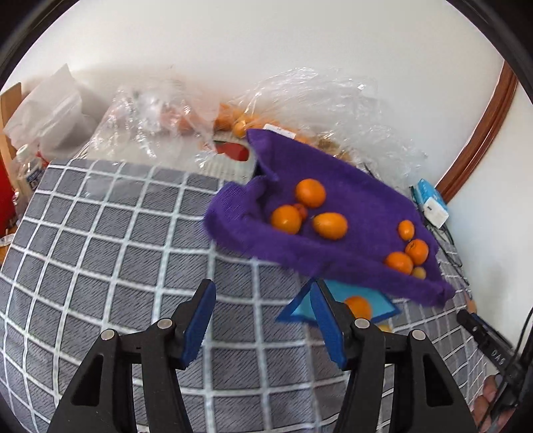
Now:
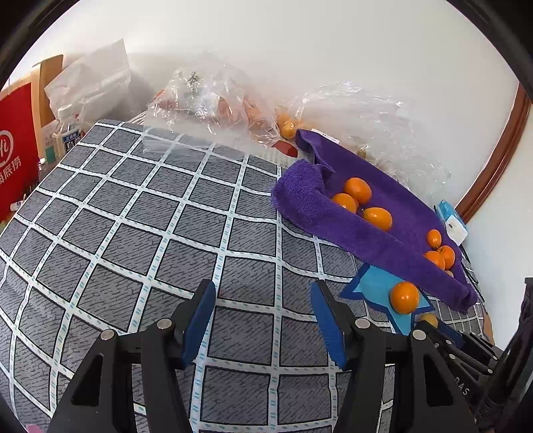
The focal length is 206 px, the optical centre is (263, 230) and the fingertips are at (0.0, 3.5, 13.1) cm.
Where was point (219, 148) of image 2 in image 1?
[159, 172]
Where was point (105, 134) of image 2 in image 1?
[57, 177]
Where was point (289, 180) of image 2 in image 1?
[218, 207]
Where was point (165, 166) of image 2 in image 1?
[108, 205]
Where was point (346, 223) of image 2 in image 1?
[280, 247]
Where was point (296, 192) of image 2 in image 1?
[225, 219]
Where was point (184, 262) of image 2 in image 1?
[129, 304]
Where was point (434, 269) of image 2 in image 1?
[395, 276]
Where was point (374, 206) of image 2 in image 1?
[326, 210]
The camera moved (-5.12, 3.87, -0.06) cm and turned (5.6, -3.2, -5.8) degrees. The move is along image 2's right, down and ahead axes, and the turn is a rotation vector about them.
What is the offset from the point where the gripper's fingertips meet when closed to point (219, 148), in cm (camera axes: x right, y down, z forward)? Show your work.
In image 1: (159, 172)
Lens distortion: too large to triangulate
Depth ≈ 22.2 cm
Right of the camera ≈ -5.1 cm
Down from the camera ≈ -9.6 cm
From the fingertips = (right, down, depth) - fingertips = (-5.1, -9.6, 22.2) - (0.0, 3.5, 13.1) = (-5.1, -13.1, 9.1) cm
Would closing now pinch that exact spot? no
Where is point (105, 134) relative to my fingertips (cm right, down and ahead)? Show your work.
In image 1: (57, 177)
Lens distortion: significant, but it mostly cancels in the depth
Corrected for the turn = (57, 177) rotated by (-5.6, 3.2, 5.8) degrees = (88, 182)
Parallax in y = 182 - 134 = 48 px
Pixels from centre = 182 - 230 = -48 px
Depth = (focal length * move down - pixels from centre * move ahead) / parallax = (206 * 3.87 - (-48) * (-0.06)) / 48 = (797.22 - 2.88) / 48 = 794.34 / 48 = 16.5 cm
Right of the camera ≈ -18.3 cm
Down from the camera ≈ -11.2 cm
From the fingertips = (right, down, depth) - fingertips = (-18.3, -11.2, 16.5) - (0.0, 3.5, 13.1) = (-18.3, -14.7, 3.4) cm
Would closing now pinch that exact spot? no
